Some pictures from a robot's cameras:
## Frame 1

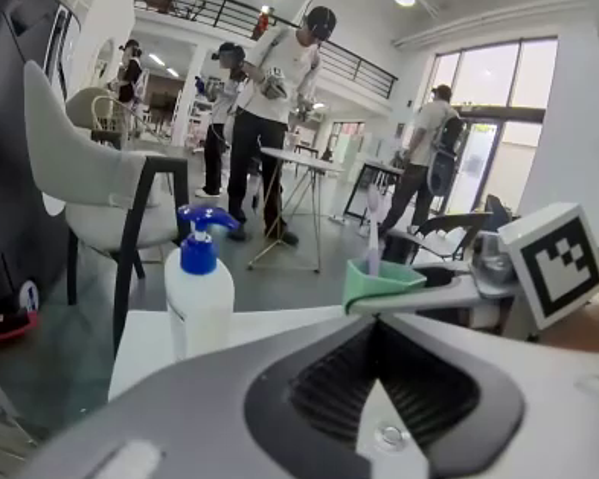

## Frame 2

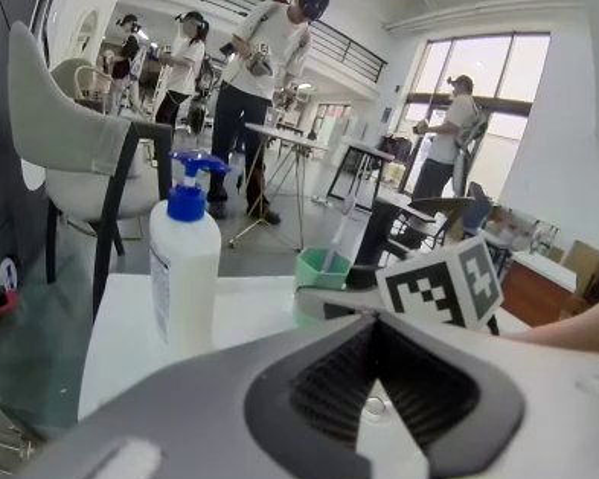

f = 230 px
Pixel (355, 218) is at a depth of 246.0 centimeters.
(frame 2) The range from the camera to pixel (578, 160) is 152.1 centimeters.
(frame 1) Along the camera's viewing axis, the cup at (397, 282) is 16.2 centimeters out.
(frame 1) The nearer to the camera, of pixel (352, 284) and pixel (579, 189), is pixel (352, 284).
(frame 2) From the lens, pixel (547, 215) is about 201.6 centimeters away.
